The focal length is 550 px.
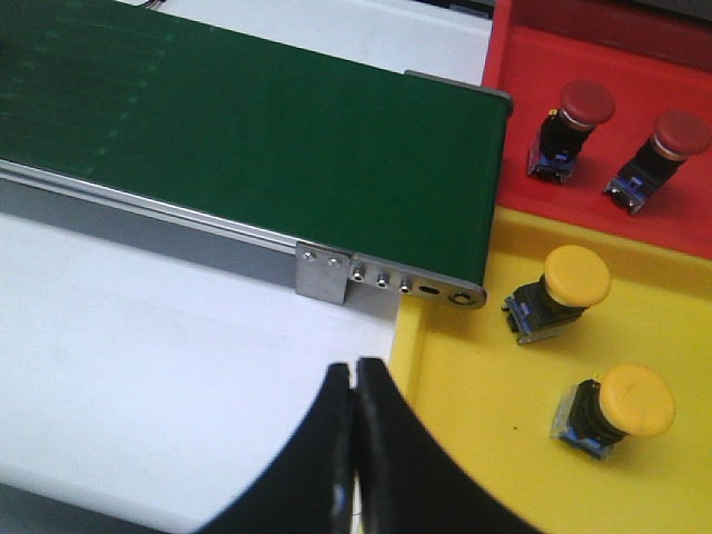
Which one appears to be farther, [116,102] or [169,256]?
[169,256]

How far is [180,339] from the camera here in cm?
34.9

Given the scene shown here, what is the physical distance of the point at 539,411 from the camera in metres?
0.344

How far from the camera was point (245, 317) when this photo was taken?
14.19 inches

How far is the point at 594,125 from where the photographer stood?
1.223 ft

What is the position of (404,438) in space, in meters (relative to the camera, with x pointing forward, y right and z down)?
(0.084, 0.008, 0.028)

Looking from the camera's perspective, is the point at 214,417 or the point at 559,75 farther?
the point at 559,75

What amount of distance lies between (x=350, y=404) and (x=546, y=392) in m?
0.290

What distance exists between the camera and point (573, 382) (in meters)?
0.355

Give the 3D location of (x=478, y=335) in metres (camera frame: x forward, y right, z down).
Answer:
(0.366, 0.084, 0.054)

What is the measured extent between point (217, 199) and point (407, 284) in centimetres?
12.1

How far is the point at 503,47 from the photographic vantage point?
0.463m

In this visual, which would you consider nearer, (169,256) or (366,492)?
(366,492)

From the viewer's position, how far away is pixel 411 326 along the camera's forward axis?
13.18 inches

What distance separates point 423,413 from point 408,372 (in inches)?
1.29

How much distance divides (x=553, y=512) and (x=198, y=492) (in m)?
0.201

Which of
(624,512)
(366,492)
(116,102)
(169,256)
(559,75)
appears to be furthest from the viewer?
(559,75)

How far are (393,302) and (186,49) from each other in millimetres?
221

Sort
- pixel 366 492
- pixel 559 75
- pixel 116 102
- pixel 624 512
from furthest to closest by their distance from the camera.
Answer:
pixel 559 75, pixel 116 102, pixel 624 512, pixel 366 492

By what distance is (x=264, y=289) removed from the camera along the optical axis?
372mm

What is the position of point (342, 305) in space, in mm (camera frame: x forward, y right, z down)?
(371, -7, 35)

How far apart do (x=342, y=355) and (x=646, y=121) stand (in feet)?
1.108

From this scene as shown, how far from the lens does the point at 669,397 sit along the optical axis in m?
0.280
